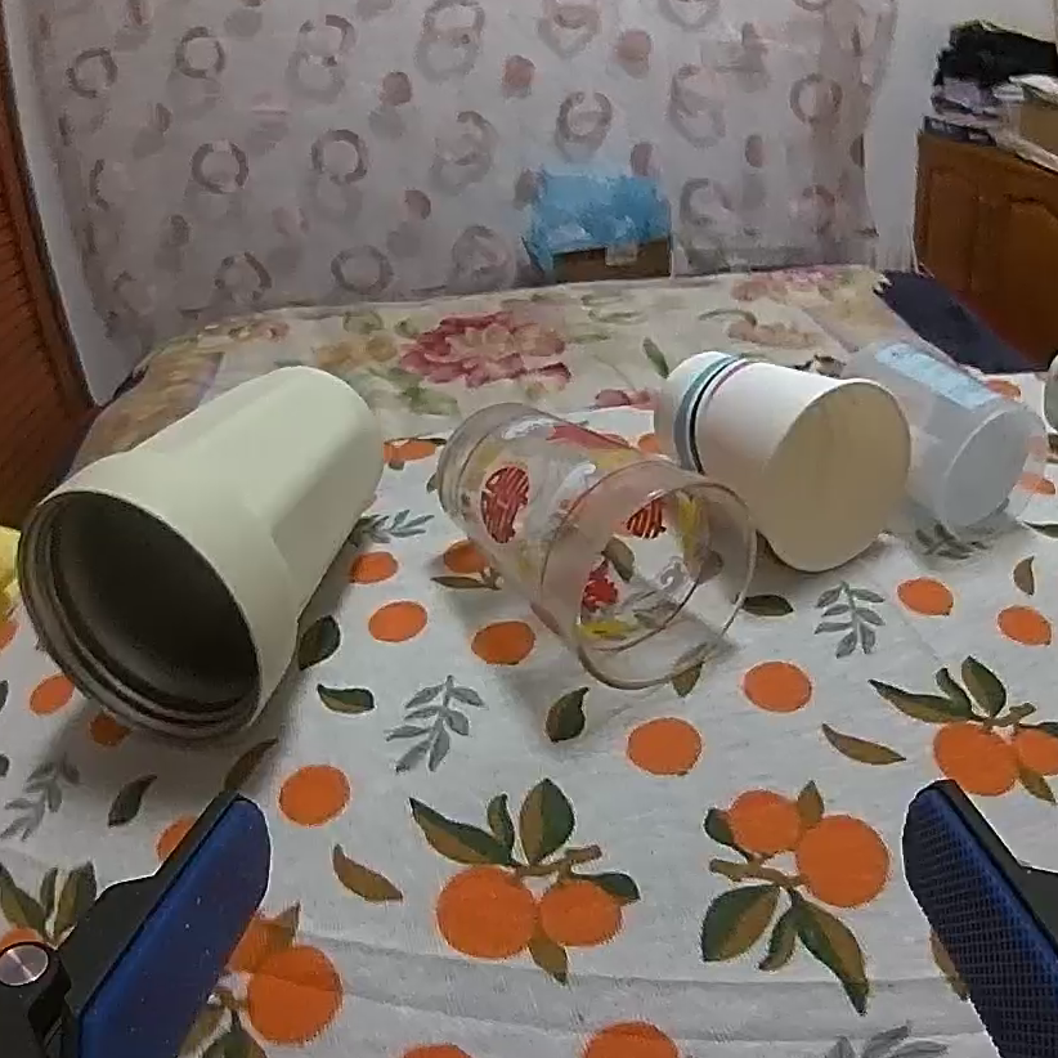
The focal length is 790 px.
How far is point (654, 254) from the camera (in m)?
1.874
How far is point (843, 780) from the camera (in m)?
0.204
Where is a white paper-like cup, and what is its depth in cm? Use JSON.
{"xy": [815, 454], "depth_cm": 25.0}
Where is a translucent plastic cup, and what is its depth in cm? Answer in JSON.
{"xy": [550, 478], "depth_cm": 22.9}
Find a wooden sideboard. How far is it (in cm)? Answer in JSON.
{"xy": [1057, 263], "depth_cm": 151.3}
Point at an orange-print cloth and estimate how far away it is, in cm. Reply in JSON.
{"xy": [586, 1047], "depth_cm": 15.0}
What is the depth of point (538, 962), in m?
0.168
